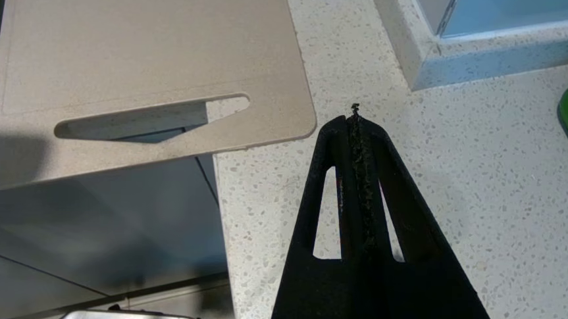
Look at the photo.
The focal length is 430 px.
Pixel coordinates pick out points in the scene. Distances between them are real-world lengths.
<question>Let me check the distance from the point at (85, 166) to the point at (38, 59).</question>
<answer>10.2 cm</answer>
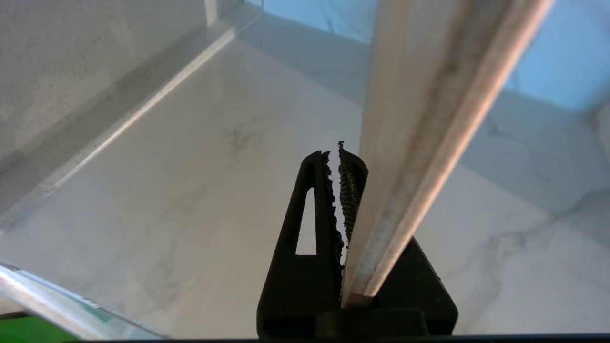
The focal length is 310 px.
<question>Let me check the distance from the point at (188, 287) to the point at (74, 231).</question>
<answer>14.1 cm</answer>
